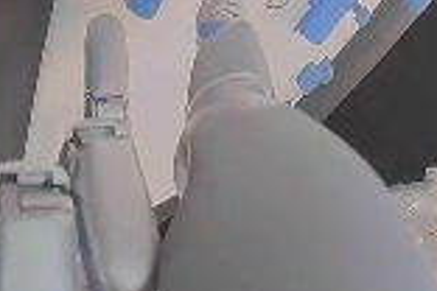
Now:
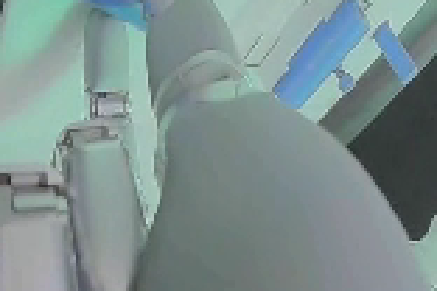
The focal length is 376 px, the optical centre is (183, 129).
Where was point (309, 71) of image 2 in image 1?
[329, 8]
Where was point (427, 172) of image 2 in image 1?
out of view
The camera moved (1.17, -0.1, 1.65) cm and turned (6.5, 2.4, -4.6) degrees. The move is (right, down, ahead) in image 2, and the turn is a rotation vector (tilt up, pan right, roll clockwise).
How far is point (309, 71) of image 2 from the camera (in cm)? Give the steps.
In image 1: (329, 8)
Lens distortion: too large to triangulate
Estimated depth ≈ 19.6 cm
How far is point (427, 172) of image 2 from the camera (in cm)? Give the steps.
In image 1: out of view, so can't triangulate
Estimated depth ≈ 78.4 cm
